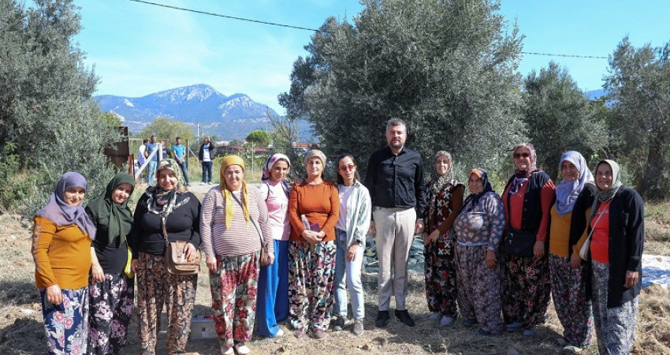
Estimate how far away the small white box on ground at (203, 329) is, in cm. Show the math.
Edge pixels: (190, 335), (216, 335)
Real span: about 26.9 cm
Span in the image = 216 - 190 = 26 px
Focal length: about 430 px
Distance = focal length * real span / span in the image = 430 * 26.9 / 26 = 444.9 cm
